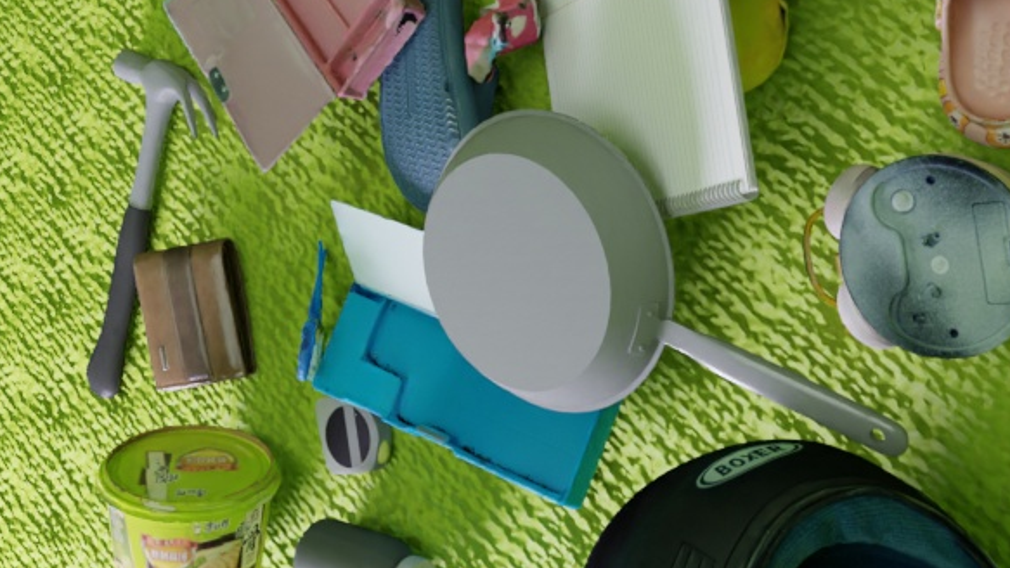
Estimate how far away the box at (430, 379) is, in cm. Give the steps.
Opposite edges: (301, 327), (611, 430)
Real size ≈ 23.6 cm
Size in pixels = √((611 − 301)² + (430 − 327)²) = 327 px
Focal length ≈ 1590 px
Distance from the camera = focal length × real size / size in pixels = 1590 × 23.6 / 327 = 114.8 cm
